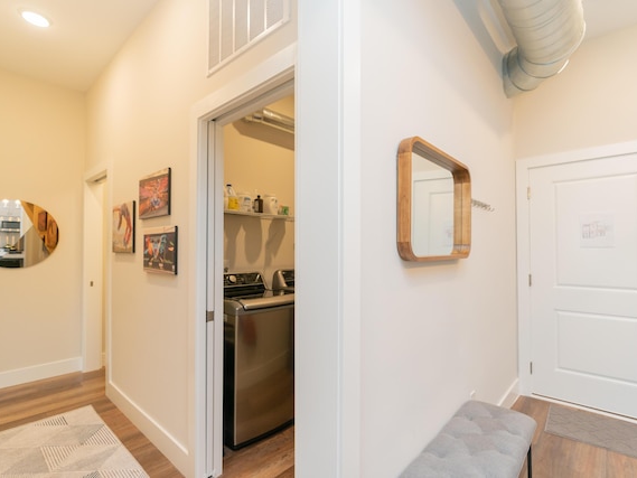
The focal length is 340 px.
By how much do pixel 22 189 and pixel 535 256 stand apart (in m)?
5.02

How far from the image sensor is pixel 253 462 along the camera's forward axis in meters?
2.13

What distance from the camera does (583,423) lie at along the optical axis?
2.49m

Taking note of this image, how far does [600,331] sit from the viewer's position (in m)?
2.64

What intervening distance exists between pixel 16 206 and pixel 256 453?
3.37m

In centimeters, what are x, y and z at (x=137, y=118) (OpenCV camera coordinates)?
(-141, -95, 268)

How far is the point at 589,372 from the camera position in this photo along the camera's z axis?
8.84 feet

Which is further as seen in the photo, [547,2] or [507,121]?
[507,121]

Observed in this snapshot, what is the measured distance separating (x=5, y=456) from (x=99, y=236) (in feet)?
7.20

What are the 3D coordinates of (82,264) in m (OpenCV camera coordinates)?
(-2.61, 0.29, 3.81)

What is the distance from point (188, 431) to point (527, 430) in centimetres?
182

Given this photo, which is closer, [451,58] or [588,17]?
[451,58]

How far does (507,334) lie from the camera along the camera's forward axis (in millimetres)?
2799

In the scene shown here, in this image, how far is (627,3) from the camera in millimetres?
2305

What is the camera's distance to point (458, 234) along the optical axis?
6.09 ft

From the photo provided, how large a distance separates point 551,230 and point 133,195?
350cm

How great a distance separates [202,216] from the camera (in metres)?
1.96

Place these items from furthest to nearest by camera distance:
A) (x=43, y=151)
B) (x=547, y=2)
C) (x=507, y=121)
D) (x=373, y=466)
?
1. (x=43, y=151)
2. (x=507, y=121)
3. (x=547, y=2)
4. (x=373, y=466)

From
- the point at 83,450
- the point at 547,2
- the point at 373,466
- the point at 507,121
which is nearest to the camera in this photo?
the point at 373,466

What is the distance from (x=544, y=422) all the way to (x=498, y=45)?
292cm

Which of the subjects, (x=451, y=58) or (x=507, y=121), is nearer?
(x=451, y=58)

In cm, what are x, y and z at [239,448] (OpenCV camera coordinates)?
(-53, 140, 226)

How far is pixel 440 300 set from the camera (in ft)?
5.62
